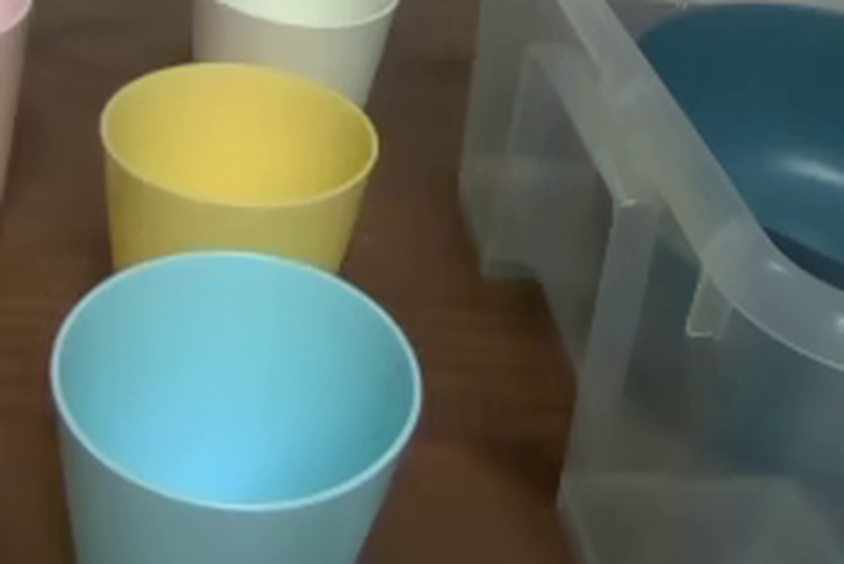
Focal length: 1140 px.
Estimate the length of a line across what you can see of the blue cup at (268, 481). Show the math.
Physical size ≈ 6.1 cm
Opposite edges: (68, 481), (386, 481)
Apparent size = 386 − 68 = 318 px
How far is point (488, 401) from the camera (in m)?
0.358
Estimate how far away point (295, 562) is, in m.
0.222
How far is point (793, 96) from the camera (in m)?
0.416
